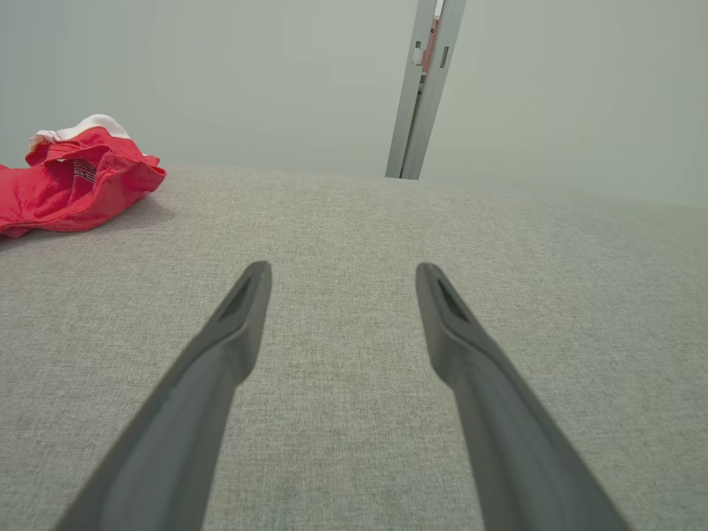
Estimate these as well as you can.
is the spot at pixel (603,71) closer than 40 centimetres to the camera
No.
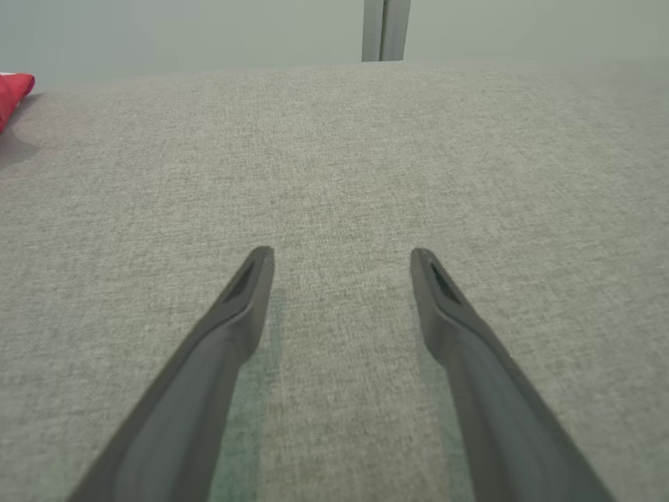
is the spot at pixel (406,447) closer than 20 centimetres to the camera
Yes.
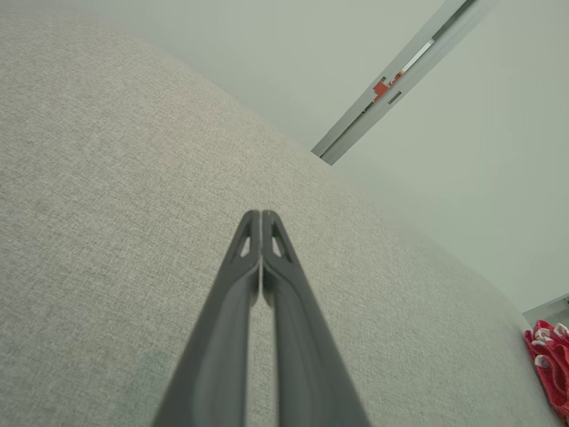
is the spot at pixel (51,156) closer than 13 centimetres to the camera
No.
